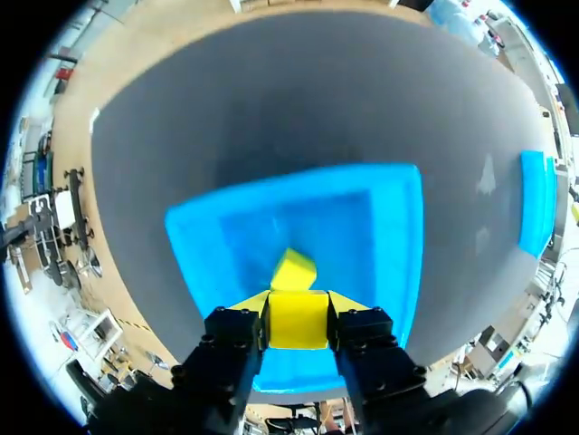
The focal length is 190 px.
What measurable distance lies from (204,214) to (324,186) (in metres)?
0.07

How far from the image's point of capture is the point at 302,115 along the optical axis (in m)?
0.16

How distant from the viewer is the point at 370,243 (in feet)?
0.59

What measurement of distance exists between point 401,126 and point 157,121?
0.863ft

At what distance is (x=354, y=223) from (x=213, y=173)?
0.468ft

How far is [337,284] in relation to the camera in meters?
0.19

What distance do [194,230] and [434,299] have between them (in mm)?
310

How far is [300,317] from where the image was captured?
9.2 centimetres

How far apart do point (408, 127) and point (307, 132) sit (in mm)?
107

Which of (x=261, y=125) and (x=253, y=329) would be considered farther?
(x=261, y=125)

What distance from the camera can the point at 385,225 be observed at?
0.496ft

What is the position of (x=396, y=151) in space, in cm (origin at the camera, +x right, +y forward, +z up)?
(9.6, 16.0, 6.8)

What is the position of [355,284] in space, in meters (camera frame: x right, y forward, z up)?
(0.063, 0.194, -0.068)

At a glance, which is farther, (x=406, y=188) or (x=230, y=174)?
(x=230, y=174)

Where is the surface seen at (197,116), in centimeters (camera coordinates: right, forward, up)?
(-10.2, 15.2, 10.6)

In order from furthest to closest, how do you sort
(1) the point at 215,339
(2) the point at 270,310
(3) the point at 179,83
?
(3) the point at 179,83, (2) the point at 270,310, (1) the point at 215,339

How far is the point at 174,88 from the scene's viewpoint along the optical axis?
5.53 inches

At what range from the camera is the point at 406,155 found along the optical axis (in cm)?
16.1

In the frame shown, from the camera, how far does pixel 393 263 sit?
14.8cm

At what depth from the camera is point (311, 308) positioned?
0.09m

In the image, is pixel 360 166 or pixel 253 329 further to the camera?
pixel 360 166

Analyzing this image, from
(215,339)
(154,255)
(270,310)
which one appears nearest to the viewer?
(215,339)

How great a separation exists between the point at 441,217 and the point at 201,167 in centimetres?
26.7
